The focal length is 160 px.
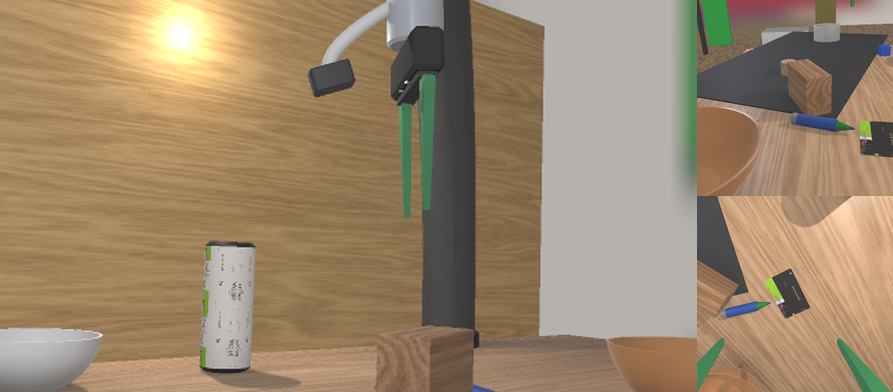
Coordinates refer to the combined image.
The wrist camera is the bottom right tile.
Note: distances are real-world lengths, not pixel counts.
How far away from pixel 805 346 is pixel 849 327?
98 millimetres

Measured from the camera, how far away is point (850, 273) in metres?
0.289

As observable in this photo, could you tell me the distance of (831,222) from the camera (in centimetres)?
25.9

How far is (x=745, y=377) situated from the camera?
0.941ft

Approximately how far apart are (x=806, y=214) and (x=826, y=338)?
0.239 metres

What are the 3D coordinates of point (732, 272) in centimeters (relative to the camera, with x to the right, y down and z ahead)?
(-11.1, -3.9, 27.2)

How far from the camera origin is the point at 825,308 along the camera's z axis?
0.309 m

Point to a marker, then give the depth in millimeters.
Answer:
(743, 309), 280 millimeters

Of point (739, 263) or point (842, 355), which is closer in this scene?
point (739, 263)

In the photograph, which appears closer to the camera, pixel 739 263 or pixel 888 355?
pixel 739 263

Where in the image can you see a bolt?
(703,329)

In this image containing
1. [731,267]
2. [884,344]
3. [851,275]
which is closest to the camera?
[731,267]

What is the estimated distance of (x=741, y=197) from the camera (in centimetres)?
23.9

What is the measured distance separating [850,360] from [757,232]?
0.231 m

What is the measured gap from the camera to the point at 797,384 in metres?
0.370

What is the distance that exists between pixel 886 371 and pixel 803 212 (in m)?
0.379

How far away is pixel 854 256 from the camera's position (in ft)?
0.918

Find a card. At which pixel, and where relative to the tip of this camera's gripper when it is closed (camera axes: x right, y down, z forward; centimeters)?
[787, 293], offset (-0.2, -4.0, 16.1)

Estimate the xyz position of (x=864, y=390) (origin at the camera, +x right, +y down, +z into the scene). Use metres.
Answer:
(0.040, 0.055, 0.093)

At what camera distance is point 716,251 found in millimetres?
259
